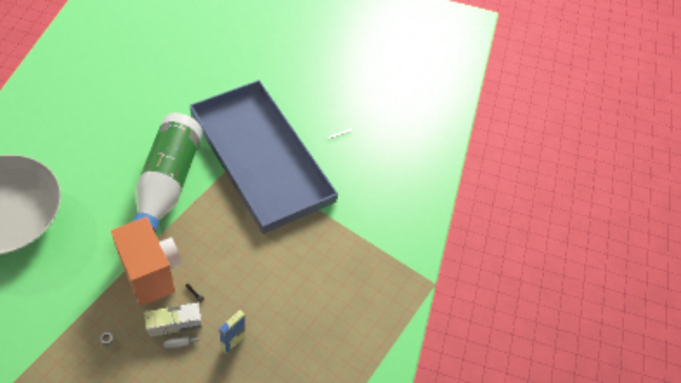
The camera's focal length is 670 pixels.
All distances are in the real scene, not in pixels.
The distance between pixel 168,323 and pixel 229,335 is 2.9 in.
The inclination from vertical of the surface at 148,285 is 0 deg.
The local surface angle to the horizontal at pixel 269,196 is 0 deg.
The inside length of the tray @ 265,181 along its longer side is 8.5 in.
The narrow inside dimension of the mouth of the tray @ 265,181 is 4.1 in.
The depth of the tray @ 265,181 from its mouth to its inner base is 0.7 in.
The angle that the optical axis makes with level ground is 54 deg.
